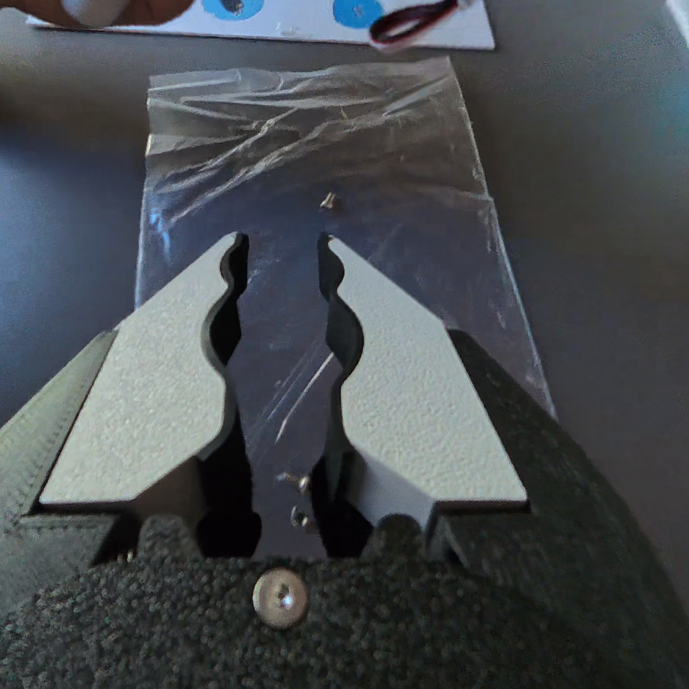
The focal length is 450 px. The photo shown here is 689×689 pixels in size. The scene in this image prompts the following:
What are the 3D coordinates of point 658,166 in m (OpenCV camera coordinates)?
(0.168, -0.101, 0.258)

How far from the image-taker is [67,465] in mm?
66

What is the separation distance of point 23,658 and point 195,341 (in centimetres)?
5.3

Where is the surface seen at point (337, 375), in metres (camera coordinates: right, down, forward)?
(-0.005, 0.010, 0.196)

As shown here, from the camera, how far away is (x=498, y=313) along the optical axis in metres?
0.216

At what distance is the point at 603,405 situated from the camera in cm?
21.0

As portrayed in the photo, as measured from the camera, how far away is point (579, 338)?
0.218 metres

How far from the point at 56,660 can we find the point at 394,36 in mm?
194

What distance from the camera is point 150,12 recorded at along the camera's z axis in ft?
0.542

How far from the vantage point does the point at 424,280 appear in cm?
21.5

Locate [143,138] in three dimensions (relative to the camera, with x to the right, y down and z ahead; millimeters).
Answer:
(-108, -111, 215)

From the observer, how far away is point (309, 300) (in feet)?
0.666

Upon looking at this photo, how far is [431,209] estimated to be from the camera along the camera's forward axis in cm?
22.8

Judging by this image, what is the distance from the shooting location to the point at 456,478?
0.236 feet
